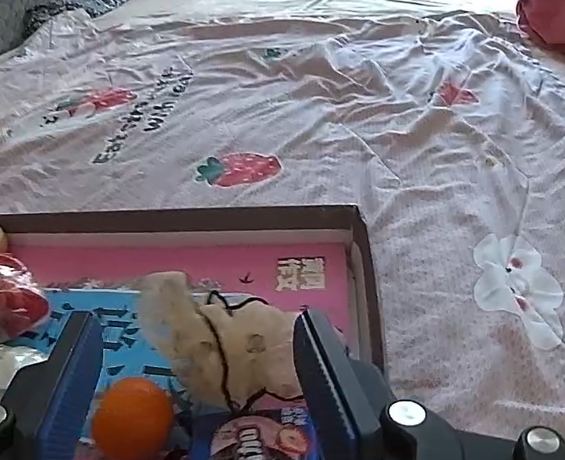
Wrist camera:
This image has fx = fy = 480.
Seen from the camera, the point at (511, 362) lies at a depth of 9 in.
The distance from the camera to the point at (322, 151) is 18 in.
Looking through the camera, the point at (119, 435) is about 7 in away.
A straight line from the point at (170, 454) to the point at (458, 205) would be 11 in long.
